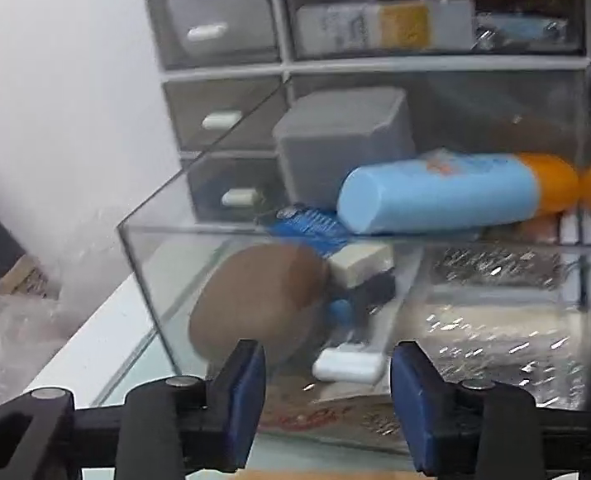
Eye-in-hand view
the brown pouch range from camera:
20 cm
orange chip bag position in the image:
no orange chip bag in this image
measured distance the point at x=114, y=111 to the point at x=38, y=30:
12 cm
